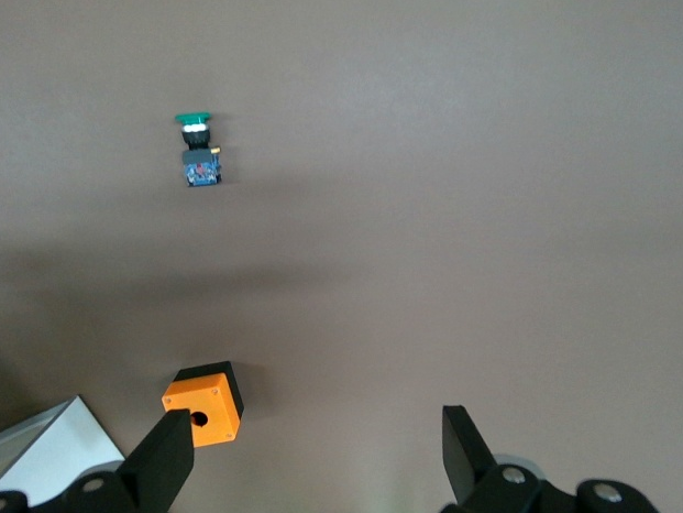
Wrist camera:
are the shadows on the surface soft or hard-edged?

Soft and diffuse

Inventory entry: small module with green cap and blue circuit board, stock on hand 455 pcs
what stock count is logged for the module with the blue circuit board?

The logged stock is 455 pcs.

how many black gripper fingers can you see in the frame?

Two black gripper fingers are visible.

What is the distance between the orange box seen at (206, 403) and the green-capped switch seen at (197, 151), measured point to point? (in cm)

29.6

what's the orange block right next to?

It's right next to the black gripper finger on the left.

